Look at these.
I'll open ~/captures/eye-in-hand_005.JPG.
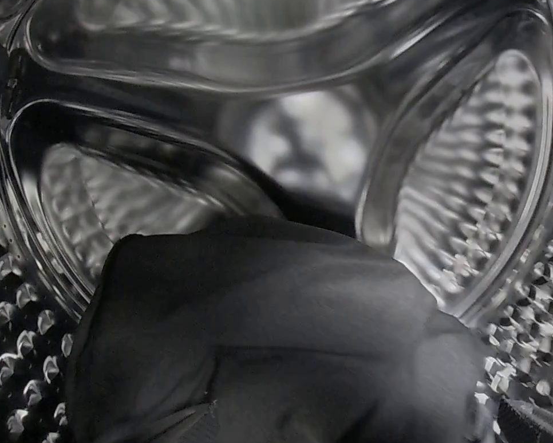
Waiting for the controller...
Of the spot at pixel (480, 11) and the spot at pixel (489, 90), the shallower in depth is the spot at pixel (480, 11).
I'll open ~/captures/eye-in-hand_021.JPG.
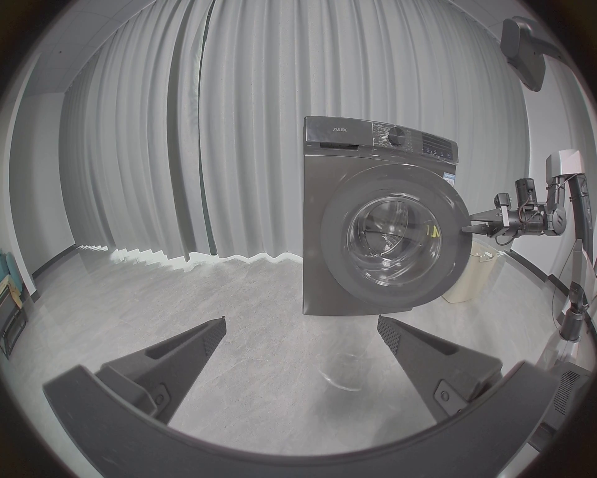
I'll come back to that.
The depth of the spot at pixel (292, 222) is 114 centimeters.
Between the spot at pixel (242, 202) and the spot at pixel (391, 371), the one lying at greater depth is the spot at pixel (242, 202).
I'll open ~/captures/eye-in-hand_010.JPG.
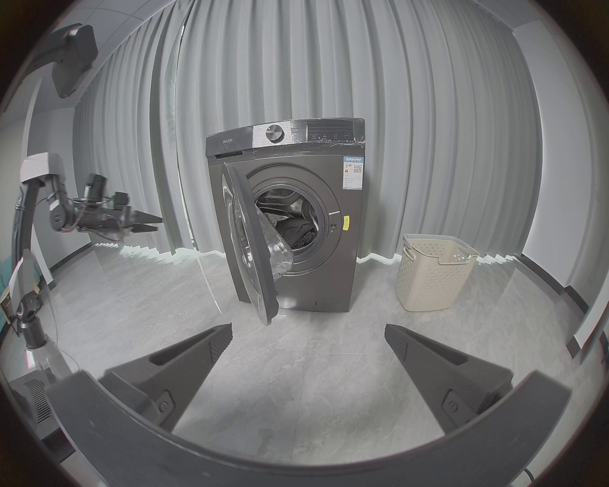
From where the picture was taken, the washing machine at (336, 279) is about 69 centimeters away.
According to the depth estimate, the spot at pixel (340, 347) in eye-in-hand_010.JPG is 62 centimeters from the camera.
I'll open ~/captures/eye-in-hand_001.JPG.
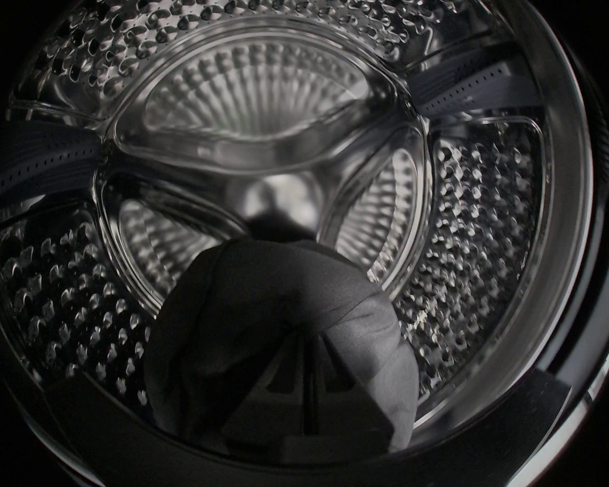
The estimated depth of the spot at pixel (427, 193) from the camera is 23 centimeters.
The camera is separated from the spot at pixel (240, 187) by 15 centimeters.
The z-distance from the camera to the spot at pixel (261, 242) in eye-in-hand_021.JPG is 127 centimeters.
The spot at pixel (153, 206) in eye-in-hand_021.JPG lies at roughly 94 centimeters from the camera.
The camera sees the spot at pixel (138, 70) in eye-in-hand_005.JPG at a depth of 18 centimeters.
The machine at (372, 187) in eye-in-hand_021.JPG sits 49 centimeters from the camera.
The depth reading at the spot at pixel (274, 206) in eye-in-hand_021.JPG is 110 centimeters.
